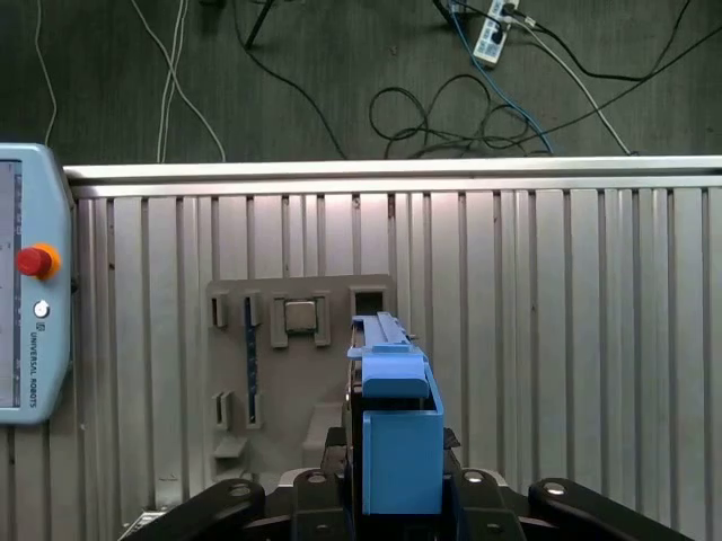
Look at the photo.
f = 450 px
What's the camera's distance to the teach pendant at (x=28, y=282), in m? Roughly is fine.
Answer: approximately 0.47m
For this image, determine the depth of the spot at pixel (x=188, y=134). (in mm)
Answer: approximately 1343mm
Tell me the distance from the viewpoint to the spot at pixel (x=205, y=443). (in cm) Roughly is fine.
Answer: approximately 51cm
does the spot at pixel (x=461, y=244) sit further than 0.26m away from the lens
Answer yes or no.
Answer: yes
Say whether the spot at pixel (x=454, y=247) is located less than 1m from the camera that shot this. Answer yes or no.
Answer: yes
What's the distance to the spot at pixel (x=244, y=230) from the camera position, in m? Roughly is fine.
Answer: approximately 0.51m
